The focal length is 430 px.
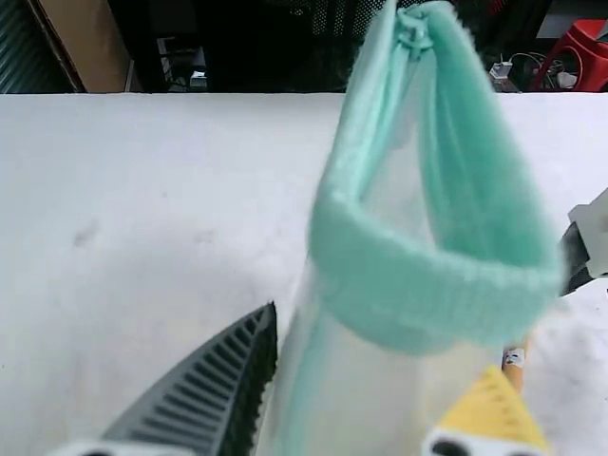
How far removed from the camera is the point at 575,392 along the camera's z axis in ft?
0.889

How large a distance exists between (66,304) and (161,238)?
8.1 centimetres

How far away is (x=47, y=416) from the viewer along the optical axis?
25.1 cm

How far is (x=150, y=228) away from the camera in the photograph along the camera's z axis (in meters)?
0.354

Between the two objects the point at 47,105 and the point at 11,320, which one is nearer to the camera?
the point at 11,320

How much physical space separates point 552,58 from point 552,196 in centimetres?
150.0

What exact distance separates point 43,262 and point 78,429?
13.7 cm

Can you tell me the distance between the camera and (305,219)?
36.9 centimetres

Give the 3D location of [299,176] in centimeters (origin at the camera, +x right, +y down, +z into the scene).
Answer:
(-0.4, -5.0, 40.9)

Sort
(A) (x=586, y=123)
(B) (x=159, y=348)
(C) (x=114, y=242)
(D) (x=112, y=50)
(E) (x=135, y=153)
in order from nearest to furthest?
(B) (x=159, y=348) < (C) (x=114, y=242) < (E) (x=135, y=153) < (A) (x=586, y=123) < (D) (x=112, y=50)

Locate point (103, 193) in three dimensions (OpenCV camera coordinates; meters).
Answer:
(-0.177, -0.031, 0.379)

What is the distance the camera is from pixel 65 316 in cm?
29.5

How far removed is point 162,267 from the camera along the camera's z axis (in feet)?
1.077

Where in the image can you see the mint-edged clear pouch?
(427,276)

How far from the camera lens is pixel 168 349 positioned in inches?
11.14

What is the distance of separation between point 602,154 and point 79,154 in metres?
0.531

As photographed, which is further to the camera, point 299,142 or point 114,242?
point 299,142

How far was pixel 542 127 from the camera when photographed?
481 mm
